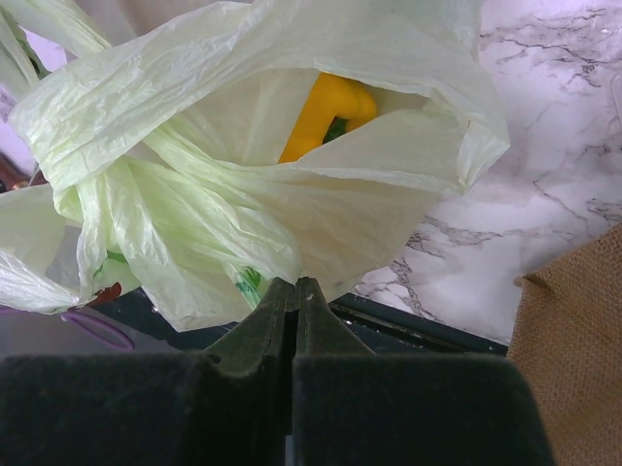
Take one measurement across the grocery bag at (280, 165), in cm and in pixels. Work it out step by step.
Actual span ~ 17.1 cm
Endpoints: (40, 165), (490, 165)
Span in the image = 490 - 40 = 450 px
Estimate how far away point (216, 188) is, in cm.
14.2
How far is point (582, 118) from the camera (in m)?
0.214
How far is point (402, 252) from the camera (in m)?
0.290
